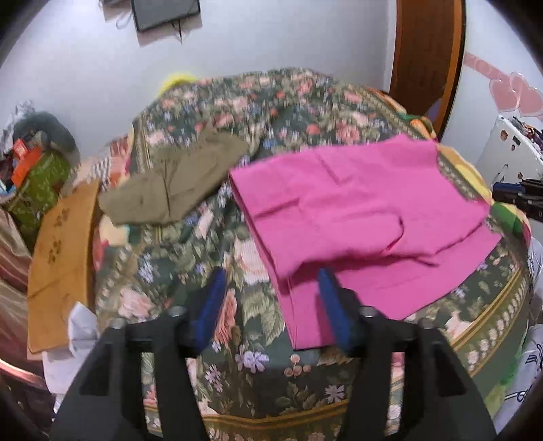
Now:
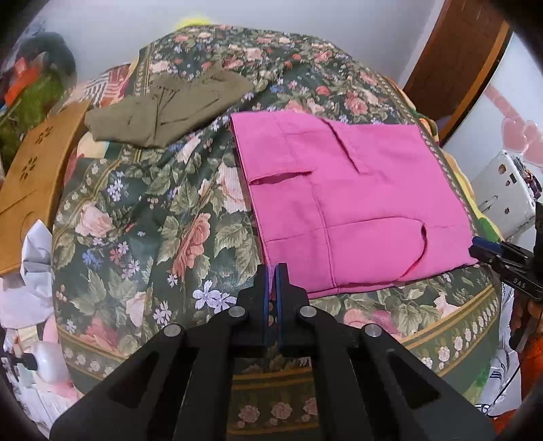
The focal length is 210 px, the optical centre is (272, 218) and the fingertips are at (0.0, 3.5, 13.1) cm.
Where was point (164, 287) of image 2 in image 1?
[210, 352]
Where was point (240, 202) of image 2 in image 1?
[258, 273]
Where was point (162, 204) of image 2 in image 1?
[192, 278]
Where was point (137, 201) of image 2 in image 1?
[169, 279]
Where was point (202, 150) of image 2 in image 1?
[216, 226]
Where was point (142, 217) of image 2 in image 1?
[177, 293]
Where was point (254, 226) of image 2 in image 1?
[274, 294]
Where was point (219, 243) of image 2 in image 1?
[246, 312]
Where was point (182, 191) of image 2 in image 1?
[208, 268]
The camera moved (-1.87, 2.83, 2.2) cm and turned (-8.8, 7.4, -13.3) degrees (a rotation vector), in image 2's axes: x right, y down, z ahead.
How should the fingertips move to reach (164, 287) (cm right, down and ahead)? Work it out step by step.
In image 1: (210, 352)
Lens distortion: too large to triangulate
Depth by eye ~ 15.6 cm
Right of the camera ~ -9.3 cm
Down from the camera ~ 5.9 cm
From the fingertips = (right, down, depth) - fingertips = (-9.3, 5.9, 15.6) - (0.0, 3.5, 13.1) = (-9.3, 2.4, 2.5) cm
Between the fingers? no
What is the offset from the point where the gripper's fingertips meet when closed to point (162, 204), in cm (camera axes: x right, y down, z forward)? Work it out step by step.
In image 1: (192, 278)
Lens distortion: too large to triangulate
Depth by eye ~ 23.2 cm
Right of the camera ~ -13.5 cm
Down from the camera ~ -1.8 cm
From the fingertips = (right, down, depth) - fingertips = (-13.5, -1.8, 23.2) - (0.0, 3.5, 13.1) = (-13.5, -5.3, 10.1) cm
Between the fingers? no
